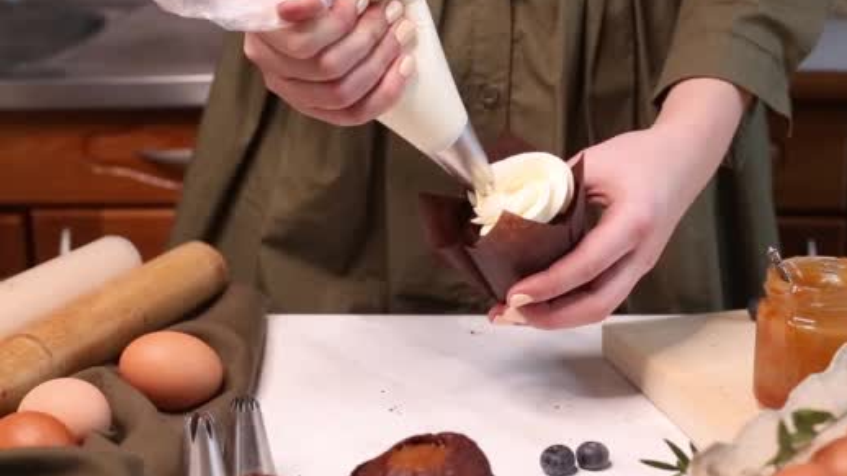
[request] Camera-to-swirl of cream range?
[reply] 1174 mm.
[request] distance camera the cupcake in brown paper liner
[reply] 1137 mm.
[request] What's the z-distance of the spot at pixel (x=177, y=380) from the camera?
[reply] 1168 mm.
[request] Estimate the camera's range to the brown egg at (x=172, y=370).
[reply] 1169 mm.
